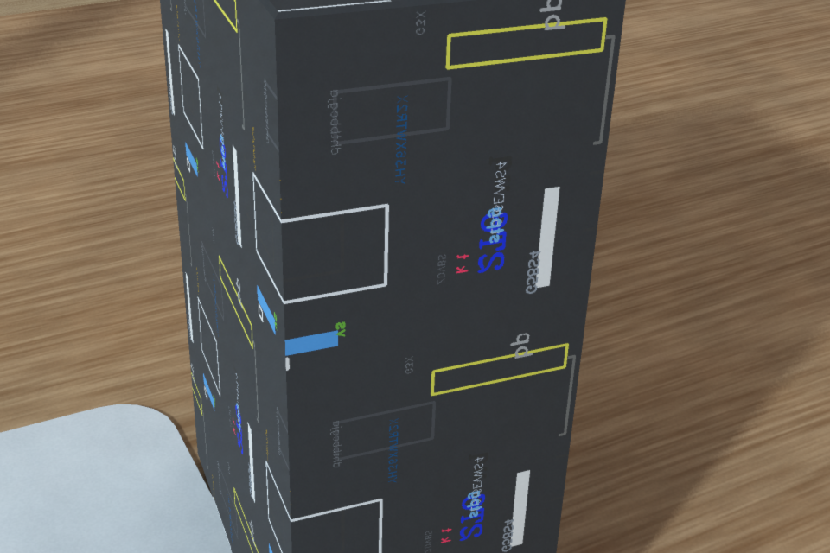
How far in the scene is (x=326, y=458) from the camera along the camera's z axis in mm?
212

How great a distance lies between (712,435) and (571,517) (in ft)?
0.188

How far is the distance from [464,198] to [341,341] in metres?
0.032

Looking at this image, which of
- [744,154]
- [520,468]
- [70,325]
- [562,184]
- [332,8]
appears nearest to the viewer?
[332,8]

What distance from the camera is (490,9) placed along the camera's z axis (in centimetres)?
17.8

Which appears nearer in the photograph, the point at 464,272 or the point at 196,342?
the point at 464,272

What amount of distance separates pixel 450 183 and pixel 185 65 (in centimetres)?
7.8

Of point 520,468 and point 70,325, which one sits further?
point 70,325

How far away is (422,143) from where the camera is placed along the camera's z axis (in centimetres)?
18.6

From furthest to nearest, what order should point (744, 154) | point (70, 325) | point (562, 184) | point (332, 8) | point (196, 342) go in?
point (744, 154) → point (70, 325) → point (196, 342) → point (562, 184) → point (332, 8)

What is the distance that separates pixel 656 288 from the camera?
41.2 centimetres

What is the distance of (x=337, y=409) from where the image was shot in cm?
20.7

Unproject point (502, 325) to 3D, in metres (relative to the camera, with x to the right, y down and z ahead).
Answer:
(0.016, 0.009, 0.211)

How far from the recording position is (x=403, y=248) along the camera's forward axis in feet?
0.639

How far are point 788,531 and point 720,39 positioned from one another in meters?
0.375

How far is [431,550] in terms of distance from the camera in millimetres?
234

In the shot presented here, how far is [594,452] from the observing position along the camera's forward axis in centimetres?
33.6

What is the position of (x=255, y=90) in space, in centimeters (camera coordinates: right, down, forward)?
(-2.5, -2.9, 18.6)

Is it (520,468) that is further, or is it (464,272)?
(520,468)

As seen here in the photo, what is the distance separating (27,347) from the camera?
1.217 feet

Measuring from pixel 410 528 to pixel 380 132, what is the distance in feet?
0.276

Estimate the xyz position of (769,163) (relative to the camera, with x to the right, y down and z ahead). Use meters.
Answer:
(0.149, -0.047, 0.500)

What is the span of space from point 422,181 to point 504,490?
73mm
